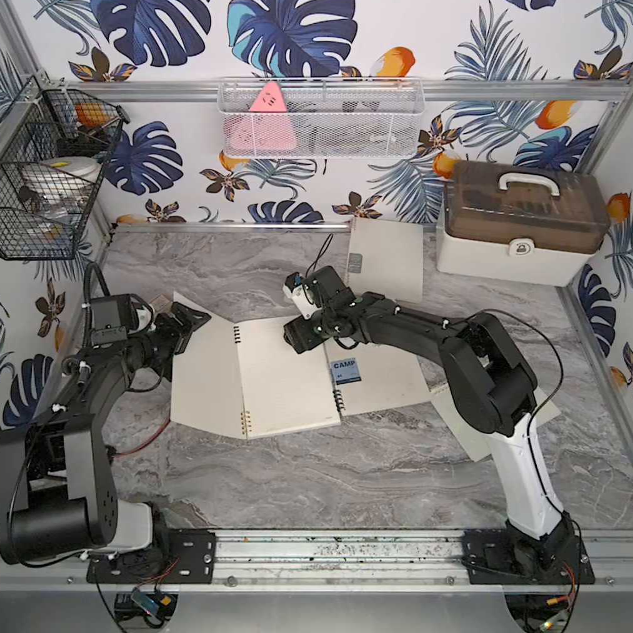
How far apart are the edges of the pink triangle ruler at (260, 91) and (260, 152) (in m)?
0.114
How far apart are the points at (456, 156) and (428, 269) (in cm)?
27.4
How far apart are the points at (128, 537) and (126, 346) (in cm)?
24.7
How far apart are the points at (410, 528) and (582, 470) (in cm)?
34.0
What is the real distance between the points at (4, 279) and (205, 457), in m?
0.472
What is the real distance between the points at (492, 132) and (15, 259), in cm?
99.6
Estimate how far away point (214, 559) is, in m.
0.767
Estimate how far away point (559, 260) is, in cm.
102.8
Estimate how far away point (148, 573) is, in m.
0.713
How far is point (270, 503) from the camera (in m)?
0.819
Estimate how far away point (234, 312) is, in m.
1.072
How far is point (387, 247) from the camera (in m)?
1.192
